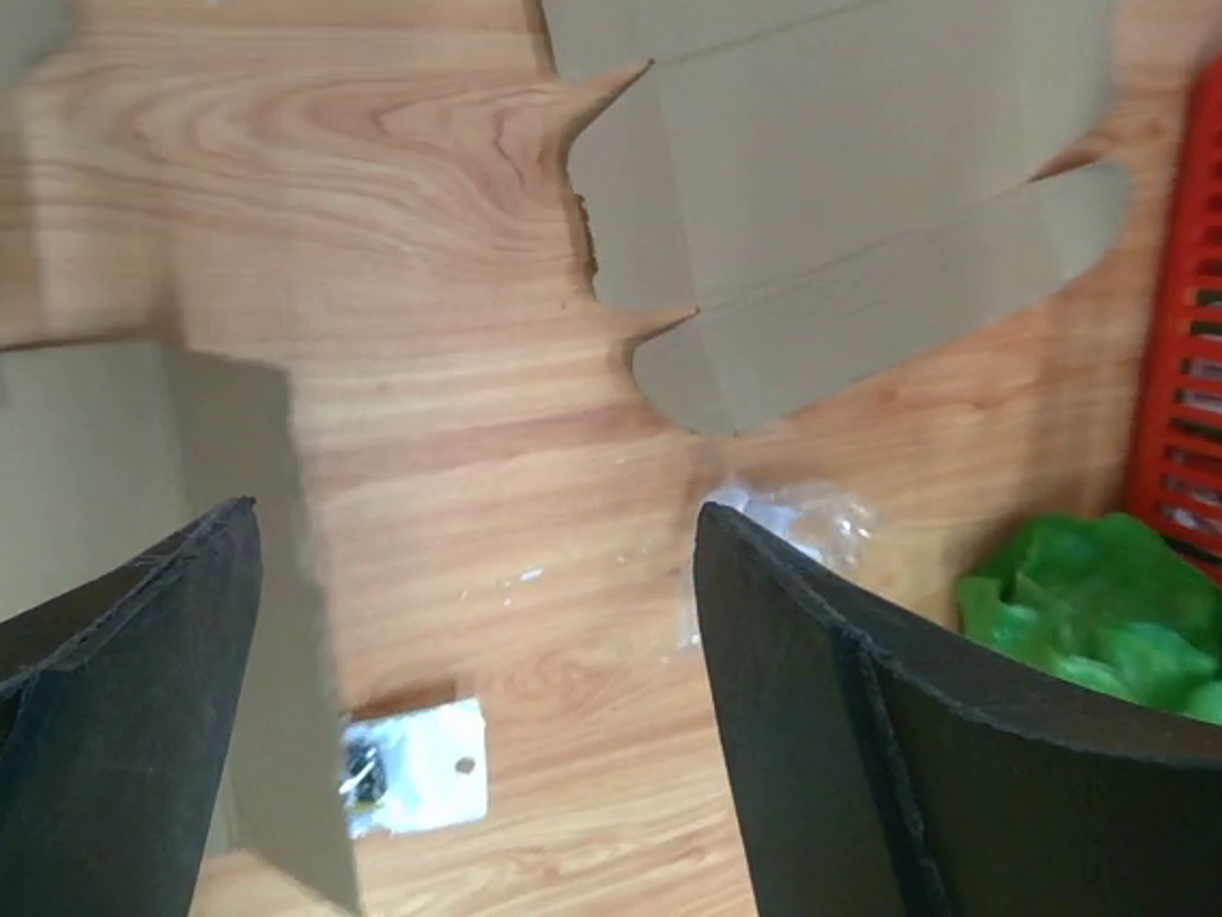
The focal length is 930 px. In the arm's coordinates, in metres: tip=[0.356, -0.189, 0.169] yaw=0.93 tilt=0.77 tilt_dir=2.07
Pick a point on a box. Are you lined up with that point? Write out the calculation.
Box: at (857, 44)
Spot straight below the gripper: (287, 367)
Error right in the image ≈ 0.216 m
Error up in the image ≈ 0.114 m
Image right, in the arm's axes = (cos(yaw), sin(yaw)) = (cos(0.93), sin(0.93)) = (0.598, 0.802)
Image up, in the arm's axes = (-sin(yaw), cos(yaw)) = (-0.802, 0.598)
Move = error right * image right + error up * image up = 0.216 * (0.598, 0.802) + 0.114 * (-0.802, 0.598) = (0.038, 0.241) m
New position = tip + move = (0.356, -0.189) + (0.038, 0.241) = (0.394, 0.052) m
Distance to move = sqrt(0.038^2 + 0.241^2) = 0.244 m
Lined up (within 0.02 m)? 0.244 >= 0.02, so no
